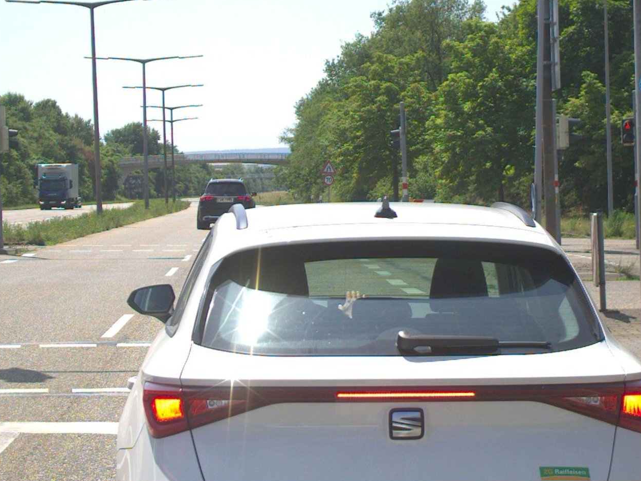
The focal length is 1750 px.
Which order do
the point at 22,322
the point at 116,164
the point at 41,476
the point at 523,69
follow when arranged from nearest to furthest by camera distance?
the point at 41,476
the point at 22,322
the point at 523,69
the point at 116,164

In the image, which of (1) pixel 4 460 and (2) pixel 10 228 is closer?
(1) pixel 4 460

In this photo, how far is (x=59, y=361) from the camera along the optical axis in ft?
49.3

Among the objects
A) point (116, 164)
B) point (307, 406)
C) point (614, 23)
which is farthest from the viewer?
point (116, 164)

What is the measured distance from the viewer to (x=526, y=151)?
2522 inches

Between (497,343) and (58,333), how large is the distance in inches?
516

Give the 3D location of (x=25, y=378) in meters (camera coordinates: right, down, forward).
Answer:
(-2.31, 1.08, 13.72)

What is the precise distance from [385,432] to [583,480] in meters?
0.55

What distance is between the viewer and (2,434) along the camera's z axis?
1070 centimetres

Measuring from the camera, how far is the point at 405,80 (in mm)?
73099

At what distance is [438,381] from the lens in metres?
4.83

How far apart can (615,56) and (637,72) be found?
1275mm

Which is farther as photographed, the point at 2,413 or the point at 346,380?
the point at 2,413

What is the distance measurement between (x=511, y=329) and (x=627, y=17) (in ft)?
186

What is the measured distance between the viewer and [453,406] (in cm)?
472

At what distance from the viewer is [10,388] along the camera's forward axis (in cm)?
1301

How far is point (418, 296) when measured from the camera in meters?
5.12

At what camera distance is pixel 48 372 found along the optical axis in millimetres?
14159

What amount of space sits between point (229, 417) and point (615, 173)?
56325 millimetres

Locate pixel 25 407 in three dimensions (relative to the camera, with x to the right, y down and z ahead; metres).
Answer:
(-2.02, 1.13, 11.99)

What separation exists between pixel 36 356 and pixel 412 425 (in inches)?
437

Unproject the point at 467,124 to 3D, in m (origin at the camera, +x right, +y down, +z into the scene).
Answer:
(5.39, -4.23, 64.40)

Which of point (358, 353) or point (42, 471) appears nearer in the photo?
point (358, 353)
